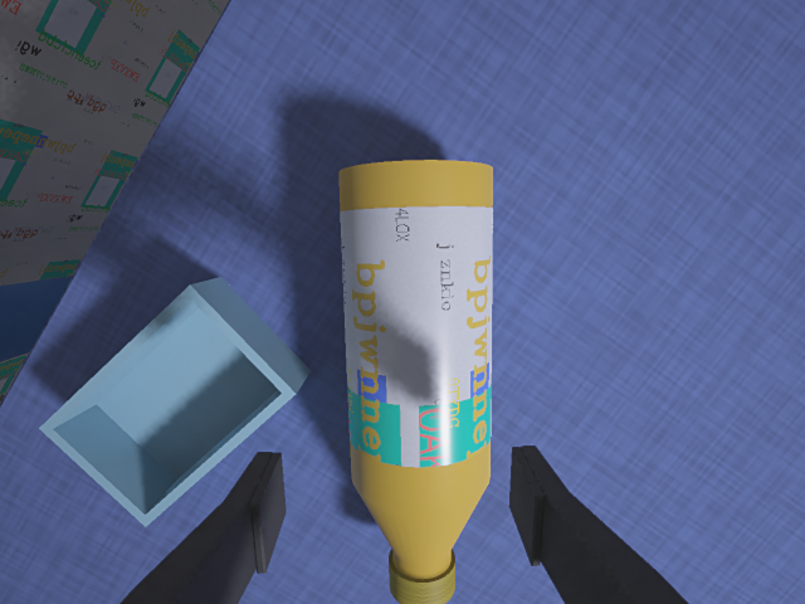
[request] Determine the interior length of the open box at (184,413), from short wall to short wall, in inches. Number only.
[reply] 3.3
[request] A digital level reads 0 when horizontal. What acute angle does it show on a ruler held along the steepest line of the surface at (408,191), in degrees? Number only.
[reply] 7
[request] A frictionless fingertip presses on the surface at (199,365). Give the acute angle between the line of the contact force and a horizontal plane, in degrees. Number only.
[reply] 90
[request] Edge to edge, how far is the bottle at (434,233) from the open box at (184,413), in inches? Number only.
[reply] 0.8
